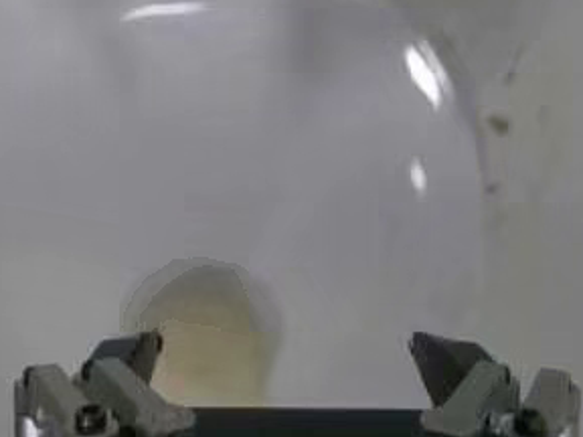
Camera-to-pixel 209,346 range?
Answer: 34.5 cm.
Does the pale dome located at 203,326 appear deeper in the image than pixel 513,177? Return a boolean.
Answer: False
Can you tell if pixel 405,359 is more than 98 cm away from the camera? Return a boolean.
Answer: False
Let me know whether pixel 424,201 is farther from the camera than 20 cm. Return a boolean.
Answer: True
